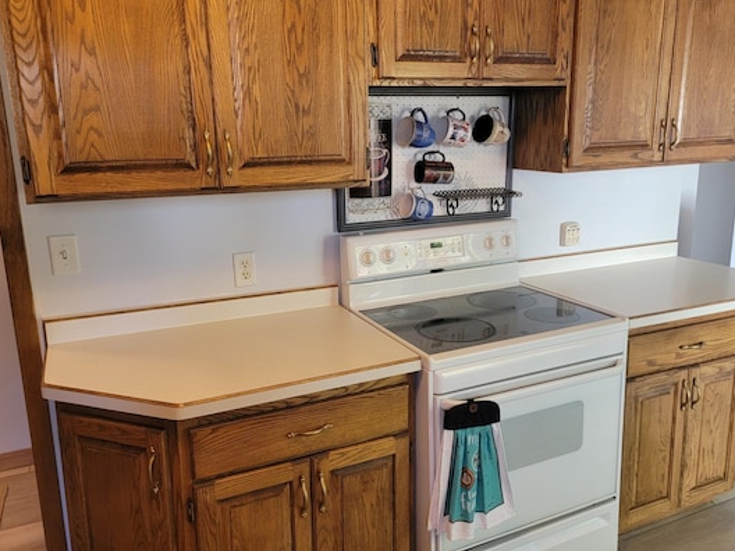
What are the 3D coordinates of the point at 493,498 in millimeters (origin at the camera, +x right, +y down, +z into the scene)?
(364, 645, 1773)

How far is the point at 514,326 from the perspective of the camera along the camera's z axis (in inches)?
77.0

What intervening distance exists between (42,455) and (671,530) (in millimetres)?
2263

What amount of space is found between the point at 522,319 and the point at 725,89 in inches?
51.5

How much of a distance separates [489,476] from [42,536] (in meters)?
1.80

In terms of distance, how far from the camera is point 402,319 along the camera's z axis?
80.3 inches

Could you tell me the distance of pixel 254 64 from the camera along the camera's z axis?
1.63 m

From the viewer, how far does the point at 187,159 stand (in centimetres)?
161

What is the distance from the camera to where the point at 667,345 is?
7.00 ft

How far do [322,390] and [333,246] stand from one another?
2.29 ft

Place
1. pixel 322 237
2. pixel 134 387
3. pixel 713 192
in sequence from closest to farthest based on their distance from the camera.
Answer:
pixel 134 387 → pixel 322 237 → pixel 713 192

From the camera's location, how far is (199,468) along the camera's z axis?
153 cm

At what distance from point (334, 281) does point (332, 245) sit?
0.13m

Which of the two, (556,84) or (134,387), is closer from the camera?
(134,387)

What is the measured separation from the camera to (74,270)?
1856mm

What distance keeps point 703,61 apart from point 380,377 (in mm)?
1780

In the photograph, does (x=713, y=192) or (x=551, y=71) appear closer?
(x=551, y=71)

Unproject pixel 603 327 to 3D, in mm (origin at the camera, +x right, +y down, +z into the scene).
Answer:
(751, 166, 1944)

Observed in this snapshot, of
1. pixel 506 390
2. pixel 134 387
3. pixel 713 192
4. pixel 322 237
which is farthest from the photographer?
pixel 713 192

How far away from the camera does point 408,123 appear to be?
6.99 ft

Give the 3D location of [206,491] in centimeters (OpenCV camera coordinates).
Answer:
(-41, 55, 155)

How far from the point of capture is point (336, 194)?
6.99ft
